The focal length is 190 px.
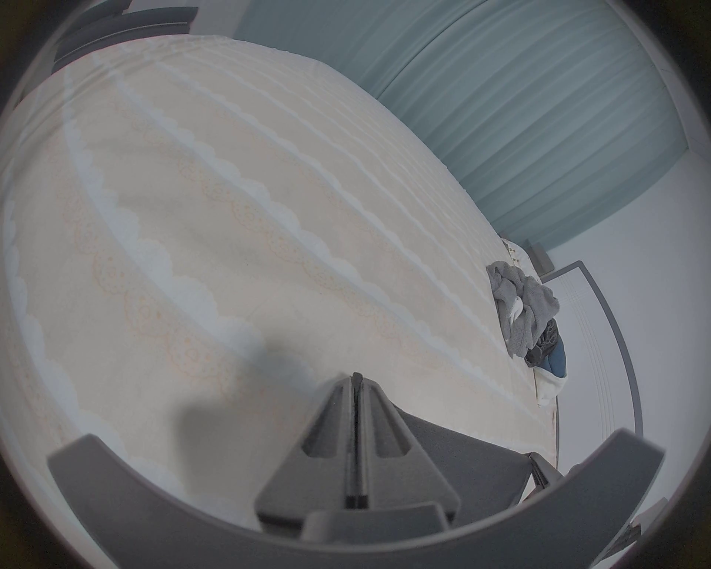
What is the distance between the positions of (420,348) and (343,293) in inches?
3.14

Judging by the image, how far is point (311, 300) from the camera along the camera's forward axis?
0.109m

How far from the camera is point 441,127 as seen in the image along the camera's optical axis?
0.936 meters

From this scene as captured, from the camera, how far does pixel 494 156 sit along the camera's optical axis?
91.7 cm

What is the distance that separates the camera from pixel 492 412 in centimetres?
18.3

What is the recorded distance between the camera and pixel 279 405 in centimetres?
7.6

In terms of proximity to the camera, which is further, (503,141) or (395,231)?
(503,141)

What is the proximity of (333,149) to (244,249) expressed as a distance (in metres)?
0.183

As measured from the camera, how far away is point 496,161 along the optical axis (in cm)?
93.1

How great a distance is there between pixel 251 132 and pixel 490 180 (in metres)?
1.471

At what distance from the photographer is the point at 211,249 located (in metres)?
0.084

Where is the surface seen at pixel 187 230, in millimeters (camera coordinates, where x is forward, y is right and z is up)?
(79, -88, 28)

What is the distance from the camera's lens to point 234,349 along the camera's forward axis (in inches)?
2.96

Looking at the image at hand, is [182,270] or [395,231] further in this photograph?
[395,231]

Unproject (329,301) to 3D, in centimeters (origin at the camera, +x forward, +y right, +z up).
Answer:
(11.6, -1.6, -1.0)

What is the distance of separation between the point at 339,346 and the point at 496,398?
25.3 cm

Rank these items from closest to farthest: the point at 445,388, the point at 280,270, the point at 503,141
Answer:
the point at 280,270 → the point at 445,388 → the point at 503,141

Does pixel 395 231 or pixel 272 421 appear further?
pixel 395 231

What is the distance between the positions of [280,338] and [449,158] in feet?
4.770

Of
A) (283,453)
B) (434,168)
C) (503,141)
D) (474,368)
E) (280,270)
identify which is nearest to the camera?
(283,453)

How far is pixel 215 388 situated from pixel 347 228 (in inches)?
5.40

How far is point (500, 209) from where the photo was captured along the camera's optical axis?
1.141 metres

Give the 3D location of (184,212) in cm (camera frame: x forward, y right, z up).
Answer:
(8.0, -9.4, 4.0)
